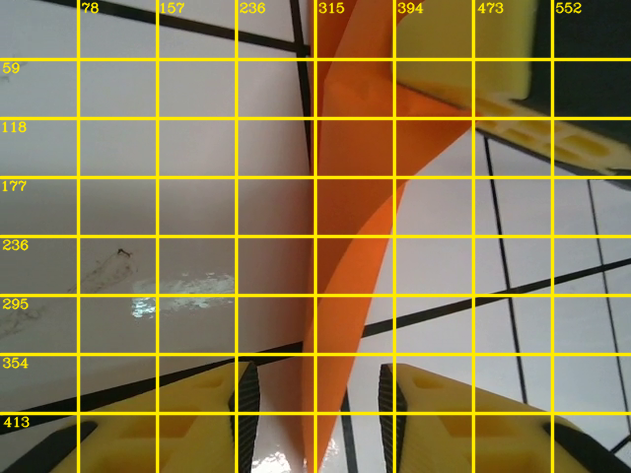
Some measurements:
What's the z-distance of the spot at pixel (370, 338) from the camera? 13.6cm
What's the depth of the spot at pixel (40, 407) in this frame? 8.6cm
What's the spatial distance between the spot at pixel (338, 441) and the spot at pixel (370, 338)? 3.5cm
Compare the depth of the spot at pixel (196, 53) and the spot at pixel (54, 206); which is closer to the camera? the spot at pixel (54, 206)
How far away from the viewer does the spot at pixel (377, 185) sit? 10.4cm
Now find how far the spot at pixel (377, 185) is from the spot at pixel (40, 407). 9.5cm
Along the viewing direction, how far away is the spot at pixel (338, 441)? 12.5cm
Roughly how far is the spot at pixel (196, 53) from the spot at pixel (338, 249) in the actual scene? 7.2cm
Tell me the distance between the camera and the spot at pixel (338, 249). 11.1cm
